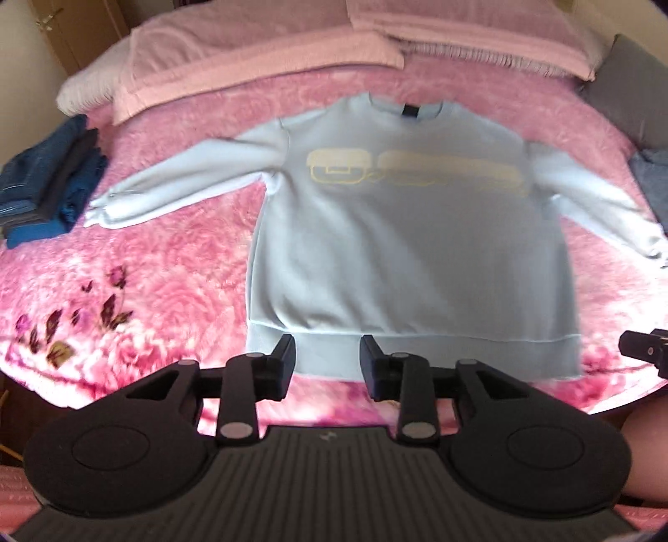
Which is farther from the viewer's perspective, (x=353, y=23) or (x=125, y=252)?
(x=353, y=23)

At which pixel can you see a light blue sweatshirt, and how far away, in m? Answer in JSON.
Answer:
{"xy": [409, 249], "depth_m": 0.405}

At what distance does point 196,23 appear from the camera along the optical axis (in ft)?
1.930

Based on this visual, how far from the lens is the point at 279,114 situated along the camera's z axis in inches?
23.37

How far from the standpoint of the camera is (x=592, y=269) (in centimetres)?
36.5

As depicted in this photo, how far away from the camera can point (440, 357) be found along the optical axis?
1.080 feet

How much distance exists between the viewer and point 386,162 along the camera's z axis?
49.8cm

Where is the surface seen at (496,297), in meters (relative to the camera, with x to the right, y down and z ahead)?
(0.219, 0.038, 0.358)

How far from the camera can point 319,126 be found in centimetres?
55.6

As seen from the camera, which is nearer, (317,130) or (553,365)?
(553,365)

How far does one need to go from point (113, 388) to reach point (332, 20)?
2.801ft

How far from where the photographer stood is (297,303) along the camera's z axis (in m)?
0.377

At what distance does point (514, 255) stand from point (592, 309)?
0.158 m

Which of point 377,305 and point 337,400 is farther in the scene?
point 377,305

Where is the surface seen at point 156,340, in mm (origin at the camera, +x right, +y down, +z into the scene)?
(-228, 98, 368)

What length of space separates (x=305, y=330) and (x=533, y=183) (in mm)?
462

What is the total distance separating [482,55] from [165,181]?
0.875 m

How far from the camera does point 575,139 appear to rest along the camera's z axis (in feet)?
1.723
